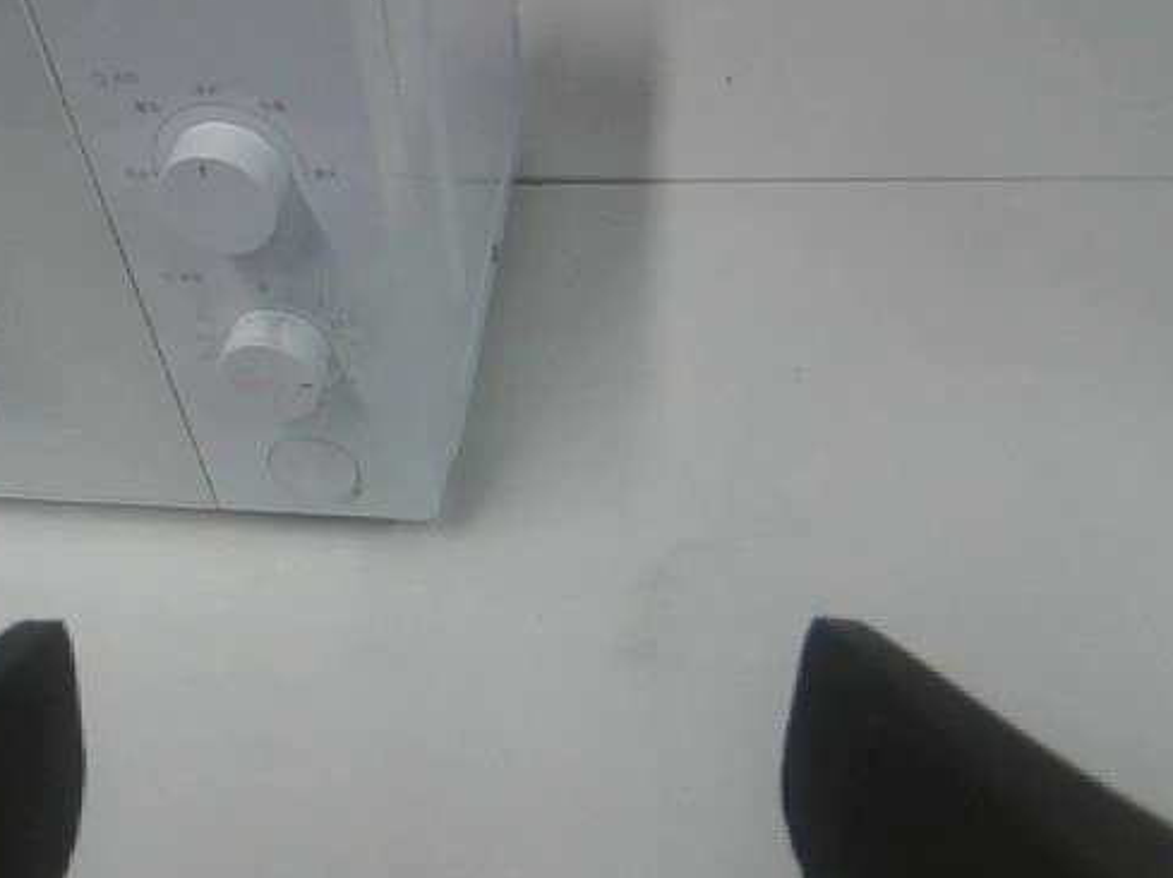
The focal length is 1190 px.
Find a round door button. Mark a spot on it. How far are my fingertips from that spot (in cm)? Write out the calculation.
Where the fingertips would meet: at (428, 707), depth ≈ 12.0 cm
Round door button: at (226, 183), depth ≈ 34.5 cm
Ahead = object depth - fingertip depth = 34.5 - 12.0 = 22.5 cm
Right of the fingertips ≈ -5.8 cm
Down from the fingertips ≈ -9.3 cm
Total distance = sqrt(ahead^2 + right^2 + down^2) = sqrt(22.5^2 + (-5.8)^2 + (-9.3)^2) = 25.0 cm
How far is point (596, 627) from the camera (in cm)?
44.9
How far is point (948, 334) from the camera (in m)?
0.534
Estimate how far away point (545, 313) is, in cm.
57.2
